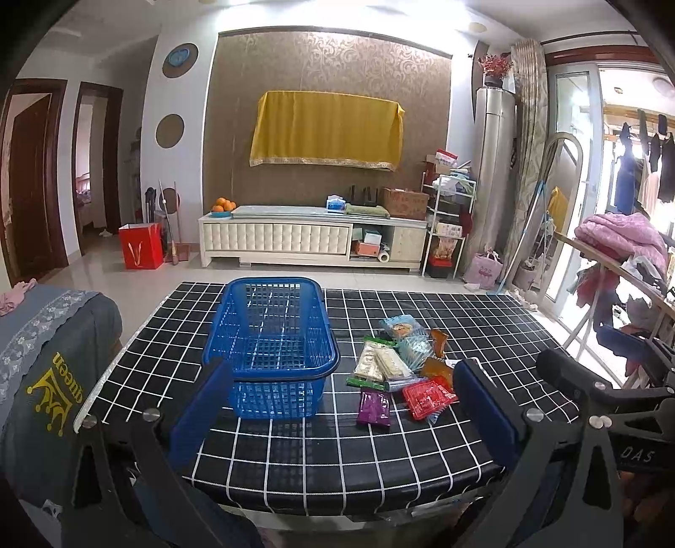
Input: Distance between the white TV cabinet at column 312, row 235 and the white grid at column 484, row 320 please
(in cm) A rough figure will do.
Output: approximately 138cm
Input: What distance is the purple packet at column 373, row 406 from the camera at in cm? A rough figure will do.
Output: approximately 38cm
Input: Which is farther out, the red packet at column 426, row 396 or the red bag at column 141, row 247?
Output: the red bag
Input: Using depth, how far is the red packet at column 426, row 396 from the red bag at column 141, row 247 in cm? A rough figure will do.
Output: approximately 213cm
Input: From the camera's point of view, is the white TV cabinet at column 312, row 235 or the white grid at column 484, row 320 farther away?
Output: the white TV cabinet
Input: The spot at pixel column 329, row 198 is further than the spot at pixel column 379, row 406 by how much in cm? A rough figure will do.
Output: approximately 153cm
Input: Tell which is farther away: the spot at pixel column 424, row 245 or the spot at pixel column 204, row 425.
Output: the spot at pixel column 424, row 245
